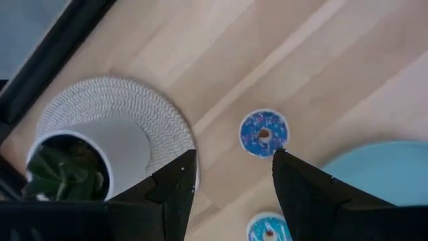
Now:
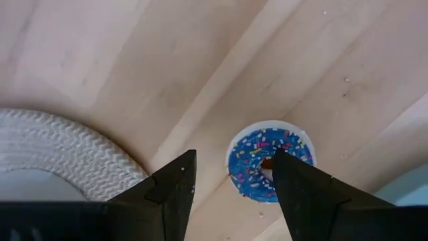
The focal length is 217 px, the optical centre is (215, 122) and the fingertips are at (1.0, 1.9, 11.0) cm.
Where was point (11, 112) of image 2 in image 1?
[127, 80]
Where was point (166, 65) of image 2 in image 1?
[217, 72]
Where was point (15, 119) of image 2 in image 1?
[128, 84]
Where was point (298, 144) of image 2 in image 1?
[280, 124]
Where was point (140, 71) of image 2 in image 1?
[202, 72]
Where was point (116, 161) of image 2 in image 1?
[176, 119]
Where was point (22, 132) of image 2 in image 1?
[129, 92]
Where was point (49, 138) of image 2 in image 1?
[142, 99]
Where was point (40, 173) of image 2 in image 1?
[127, 120]
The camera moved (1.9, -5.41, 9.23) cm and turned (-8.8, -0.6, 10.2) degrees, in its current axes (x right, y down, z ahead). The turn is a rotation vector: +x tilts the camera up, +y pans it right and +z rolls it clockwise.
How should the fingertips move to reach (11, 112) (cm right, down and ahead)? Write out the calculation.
Match in image 1: (127, 80)
Lens distortion: small
With the camera's turn undone = (127, 80) rotated by (8.8, 0.6, -10.2) degrees = (117, 61)
Shift in x = 117 - 11 = 106 px
Pixels from centre = 117 - 215 = -98 px
Depth = (focal length * move right - pixels from centre * move ahead) / shift = (217 * 1.9 - (-98) * 9.23) / 106 = (412.3 - (-904.54)) / 106 = 1316.84 / 106 = 12.4 cm
Right of the camera ~ -11.9 cm
Down from the camera ~ -0.6 cm
Offset = (right, down, depth) - fingertips = (-11.9, -0.6, 12.4) - (1.0, 1.9, 11.0) = (-12.9, -2.5, 1.4) cm
Between the fingers? no
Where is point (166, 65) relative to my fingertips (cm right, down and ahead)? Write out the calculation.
Match in image 1: (217, 72)
Lens distortion: small
With the camera's turn undone = (217, 72) rotated by (8.8, 0.6, -10.2) degrees = (207, 36)
Shift in x = 207 - 166 = 41 px
Pixels from centre = 207 - 215 = -8 px
Depth = (focal length * move right - pixels from centre * move ahead) / shift = (217 * 1.9 - (-8) * 9.23) / 41 = (412.3 - (-73.84)) / 41 = 486.14 / 41 = 11.9 cm
Right of the camera = (x - centre x) * depth / focal length = (166 - 215) * 11.9 / 217 = -2.7 cm
Down from the camera = (y - centre y) * depth / focal length = (65 - 122) * 11.9 / 217 = -3.1 cm
Offset = (right, down, depth) - fingertips = (-2.7, -3.1, 11.9) - (1.0, 1.9, 11.0) = (-3.7, -5.0, 0.9) cm
Between the fingers? no
